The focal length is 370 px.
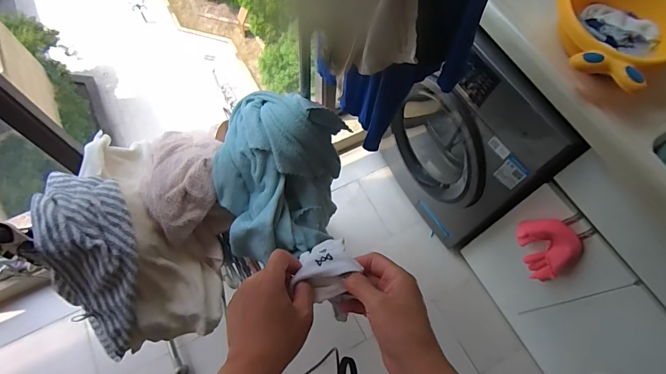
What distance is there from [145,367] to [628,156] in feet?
5.017

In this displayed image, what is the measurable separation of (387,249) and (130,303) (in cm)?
102.2

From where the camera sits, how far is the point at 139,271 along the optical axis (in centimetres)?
77.5

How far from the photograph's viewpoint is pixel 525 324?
1.316m

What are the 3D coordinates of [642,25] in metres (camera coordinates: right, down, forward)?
(0.698, -0.364, 0.832)

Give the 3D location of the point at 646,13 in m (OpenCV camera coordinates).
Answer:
(0.667, -0.368, 0.784)

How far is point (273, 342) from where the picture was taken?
0.363 metres

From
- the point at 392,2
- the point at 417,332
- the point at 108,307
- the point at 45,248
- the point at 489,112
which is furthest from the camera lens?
the point at 489,112

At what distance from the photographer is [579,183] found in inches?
33.98

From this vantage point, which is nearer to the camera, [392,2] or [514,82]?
[392,2]

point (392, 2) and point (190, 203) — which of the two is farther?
point (190, 203)

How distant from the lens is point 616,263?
88.3 cm

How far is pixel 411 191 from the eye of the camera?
1544mm

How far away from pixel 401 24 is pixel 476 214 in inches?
34.65

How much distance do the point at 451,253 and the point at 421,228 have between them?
0.159m

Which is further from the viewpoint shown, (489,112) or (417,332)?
(489,112)

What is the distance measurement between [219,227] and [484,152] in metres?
0.734

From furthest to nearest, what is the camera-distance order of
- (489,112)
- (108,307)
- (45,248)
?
1. (489,112)
2. (108,307)
3. (45,248)

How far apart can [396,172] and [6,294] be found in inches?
61.49

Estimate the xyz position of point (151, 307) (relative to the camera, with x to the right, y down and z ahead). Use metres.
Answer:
(-0.403, 0.267, 0.820)

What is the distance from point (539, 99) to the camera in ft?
2.740

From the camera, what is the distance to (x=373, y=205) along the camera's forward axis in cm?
162.7

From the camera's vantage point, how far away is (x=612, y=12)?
0.842 meters
